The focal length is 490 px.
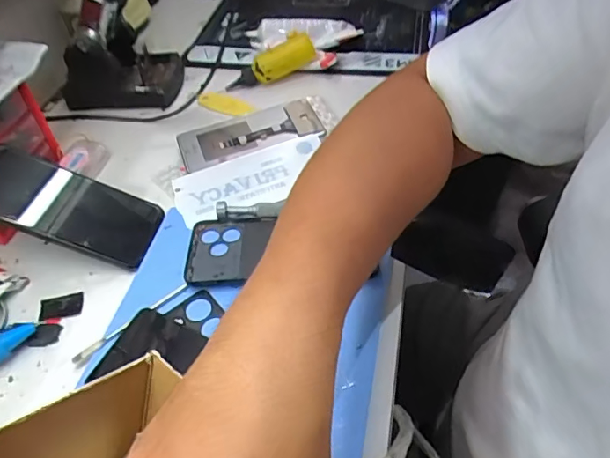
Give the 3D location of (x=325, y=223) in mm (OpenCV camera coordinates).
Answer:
(10, -3, 254)

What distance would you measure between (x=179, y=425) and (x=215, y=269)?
24.1 centimetres

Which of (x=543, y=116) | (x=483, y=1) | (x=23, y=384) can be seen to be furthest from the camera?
(x=483, y=1)

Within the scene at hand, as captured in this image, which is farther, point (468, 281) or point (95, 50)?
point (95, 50)

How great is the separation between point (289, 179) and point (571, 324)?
0.302 m

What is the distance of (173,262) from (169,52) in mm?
419

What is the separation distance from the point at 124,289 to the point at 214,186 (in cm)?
13.7

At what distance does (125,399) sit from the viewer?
0.290m

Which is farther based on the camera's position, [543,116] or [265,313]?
[543,116]

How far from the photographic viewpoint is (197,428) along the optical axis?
0.640 feet

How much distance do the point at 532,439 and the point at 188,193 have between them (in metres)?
0.373

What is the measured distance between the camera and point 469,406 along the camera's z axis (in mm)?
416

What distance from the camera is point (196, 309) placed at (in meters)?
0.420

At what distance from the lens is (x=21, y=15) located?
0.730 m

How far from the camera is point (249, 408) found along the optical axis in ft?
0.633

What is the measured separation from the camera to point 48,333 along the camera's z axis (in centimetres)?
42.0

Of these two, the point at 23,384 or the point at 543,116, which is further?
the point at 23,384

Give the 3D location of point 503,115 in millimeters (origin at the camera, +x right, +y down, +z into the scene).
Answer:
(128, -73, 317)

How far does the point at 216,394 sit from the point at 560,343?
23.1 centimetres

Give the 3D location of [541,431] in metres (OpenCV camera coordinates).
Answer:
(0.157, 0.134, 0.326)

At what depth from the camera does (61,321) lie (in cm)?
43.0

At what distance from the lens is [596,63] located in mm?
274

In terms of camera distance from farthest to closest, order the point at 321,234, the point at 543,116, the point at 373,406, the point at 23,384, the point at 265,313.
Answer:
1. the point at 23,384
2. the point at 373,406
3. the point at 543,116
4. the point at 321,234
5. the point at 265,313
